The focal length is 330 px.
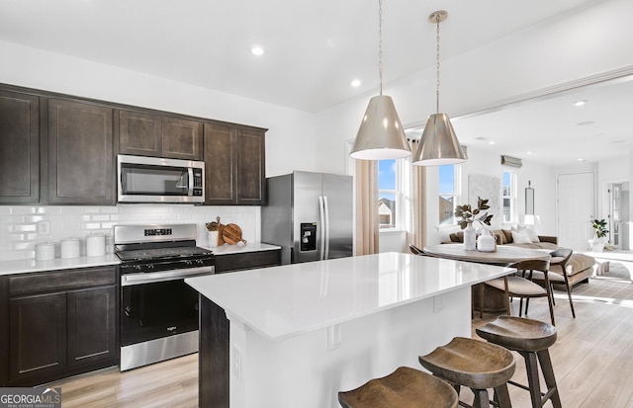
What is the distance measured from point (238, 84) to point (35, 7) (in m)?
1.81

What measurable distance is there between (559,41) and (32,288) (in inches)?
165

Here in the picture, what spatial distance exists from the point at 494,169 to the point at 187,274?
7364 millimetres

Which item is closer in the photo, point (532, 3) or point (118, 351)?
point (532, 3)

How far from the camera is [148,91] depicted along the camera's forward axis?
11.5 feet

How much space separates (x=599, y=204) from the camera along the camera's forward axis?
883 cm

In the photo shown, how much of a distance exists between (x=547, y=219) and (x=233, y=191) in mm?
9778

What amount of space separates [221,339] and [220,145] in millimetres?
2418

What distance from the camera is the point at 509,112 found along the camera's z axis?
4.69 m

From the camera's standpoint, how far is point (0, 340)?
2.29 meters

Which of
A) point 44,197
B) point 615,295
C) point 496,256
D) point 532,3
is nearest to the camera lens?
point 532,3

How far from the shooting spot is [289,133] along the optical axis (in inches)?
181

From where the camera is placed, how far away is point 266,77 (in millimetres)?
3553

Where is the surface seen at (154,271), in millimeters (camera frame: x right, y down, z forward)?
(-1388, 577, 2832)

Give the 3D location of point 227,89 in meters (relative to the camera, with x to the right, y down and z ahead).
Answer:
(-1.05, -1.36, 3.91)

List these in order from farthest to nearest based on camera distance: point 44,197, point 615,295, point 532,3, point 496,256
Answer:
point 615,295, point 496,256, point 44,197, point 532,3

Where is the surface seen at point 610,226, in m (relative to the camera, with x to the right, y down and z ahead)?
(7.89, 0.61, 8.85)

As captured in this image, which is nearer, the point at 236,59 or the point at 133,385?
the point at 133,385

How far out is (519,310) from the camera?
3.99 meters

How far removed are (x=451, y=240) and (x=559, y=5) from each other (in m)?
4.47

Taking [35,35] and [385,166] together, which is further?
[385,166]

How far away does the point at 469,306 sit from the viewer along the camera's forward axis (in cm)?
249

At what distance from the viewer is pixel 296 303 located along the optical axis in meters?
1.41
